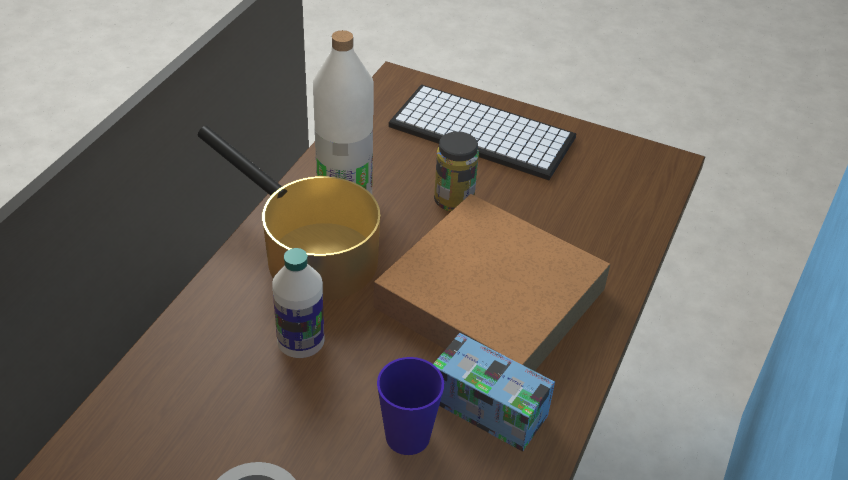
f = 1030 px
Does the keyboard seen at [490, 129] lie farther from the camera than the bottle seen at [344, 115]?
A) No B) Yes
B
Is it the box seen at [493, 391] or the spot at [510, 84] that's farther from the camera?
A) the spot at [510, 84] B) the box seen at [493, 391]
A
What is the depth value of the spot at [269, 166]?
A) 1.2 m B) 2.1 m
B
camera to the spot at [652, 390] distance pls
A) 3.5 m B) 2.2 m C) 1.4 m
B
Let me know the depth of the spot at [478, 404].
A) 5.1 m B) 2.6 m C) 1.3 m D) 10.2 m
C
